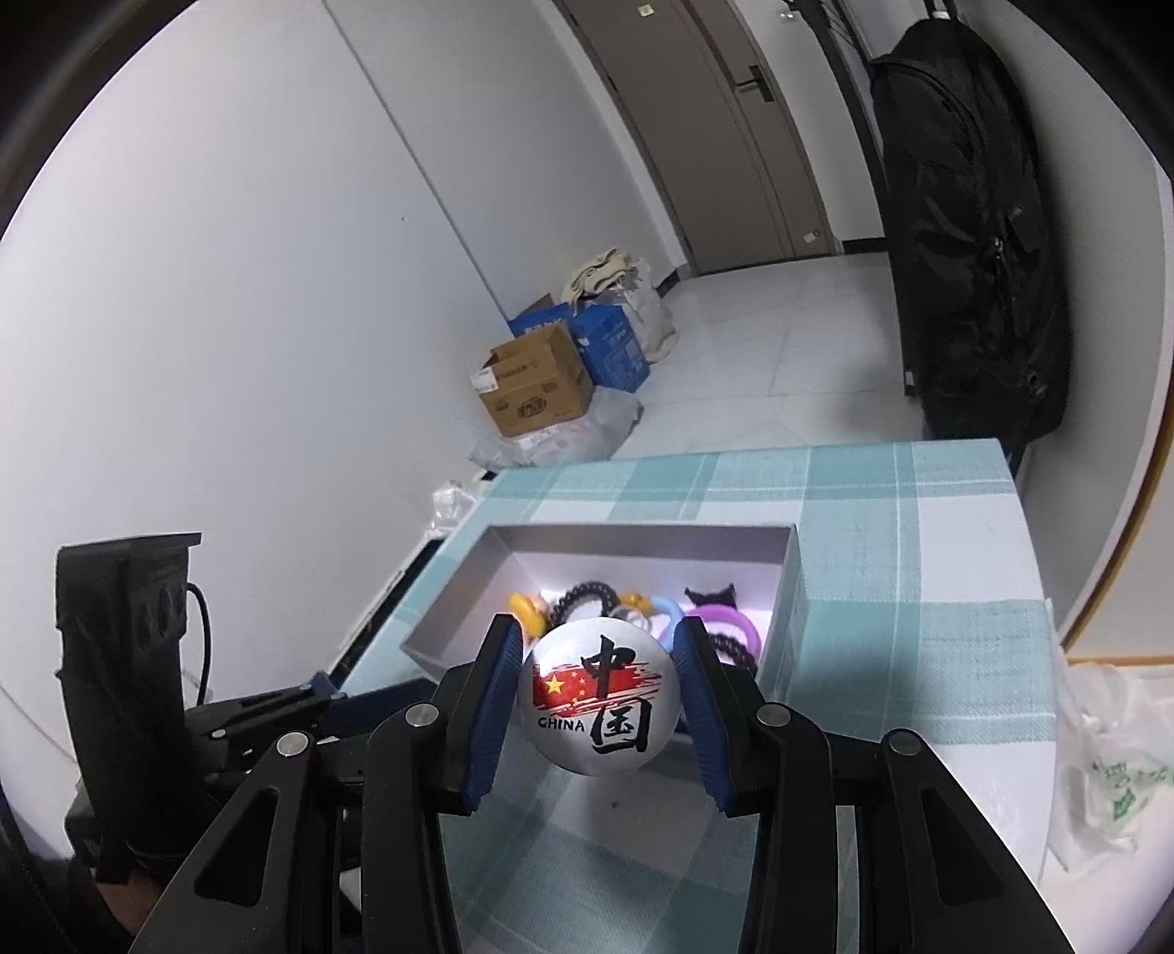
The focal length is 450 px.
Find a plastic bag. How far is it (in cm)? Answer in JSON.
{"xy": [585, 439], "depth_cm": 113.7}
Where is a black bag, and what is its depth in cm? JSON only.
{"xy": [947, 276], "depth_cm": 25.9}
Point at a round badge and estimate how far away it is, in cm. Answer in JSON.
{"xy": [596, 687], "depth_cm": 10.2}
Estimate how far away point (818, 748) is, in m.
0.06
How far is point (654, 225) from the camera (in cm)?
212.2
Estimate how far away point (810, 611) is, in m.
0.20
